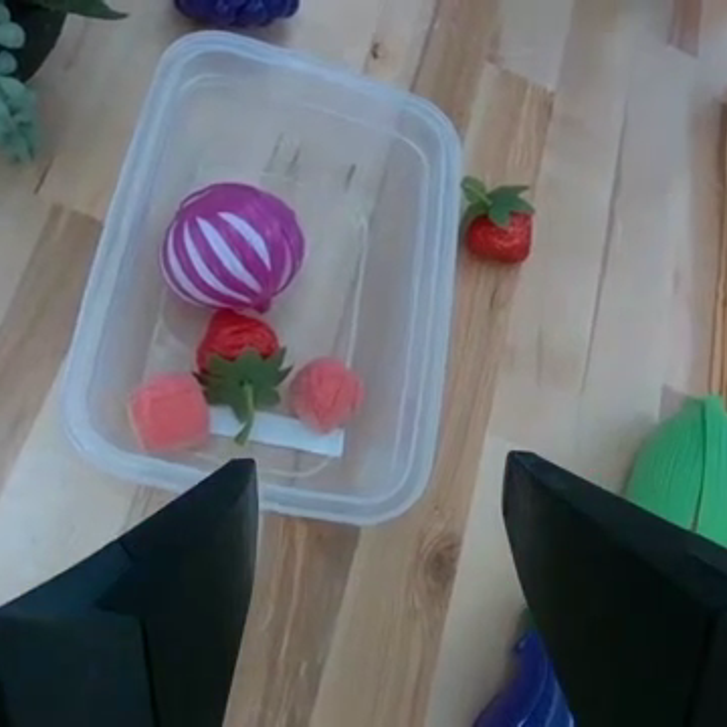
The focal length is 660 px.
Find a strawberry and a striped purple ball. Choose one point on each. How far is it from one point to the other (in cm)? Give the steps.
Strawberry: at (497, 215), depth ~ 29.2 cm
Striped purple ball: at (233, 253), depth ~ 22.7 cm
Gap in the image plane ~ 11.4 cm
Depth gap = 29.2 - 22.7 = 6.5 cm
Distance = sqrt(gap in the image plane**2 + depth gap**2) = sqrt(11.4**2 + 6.5**2) = 13.1 cm
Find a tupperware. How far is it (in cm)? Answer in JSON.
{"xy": [263, 120], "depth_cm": 30.6}
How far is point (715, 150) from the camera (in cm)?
38.5
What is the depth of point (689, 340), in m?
0.34
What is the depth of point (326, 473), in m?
0.26
